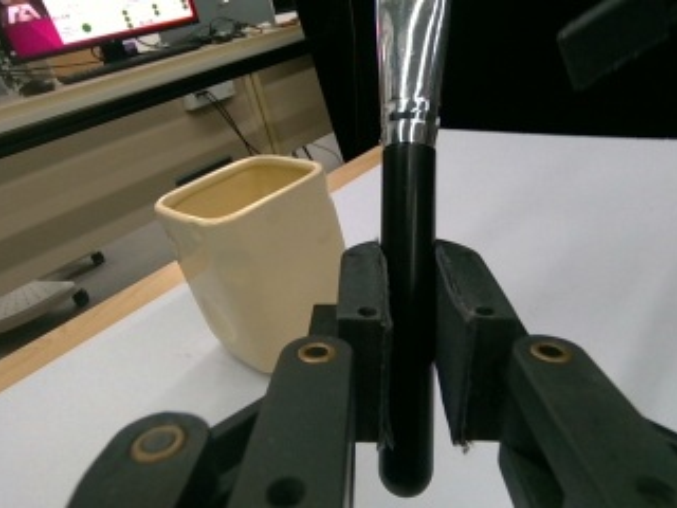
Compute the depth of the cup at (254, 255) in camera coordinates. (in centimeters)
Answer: approximately 23.5cm
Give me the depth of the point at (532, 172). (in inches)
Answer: approximately 17.4in
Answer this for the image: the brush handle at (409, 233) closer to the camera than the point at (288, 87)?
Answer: yes
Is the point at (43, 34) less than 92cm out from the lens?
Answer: no
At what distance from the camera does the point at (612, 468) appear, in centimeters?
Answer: approximately 4.6cm
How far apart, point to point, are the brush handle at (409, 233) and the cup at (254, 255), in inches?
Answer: approximately 6.3in
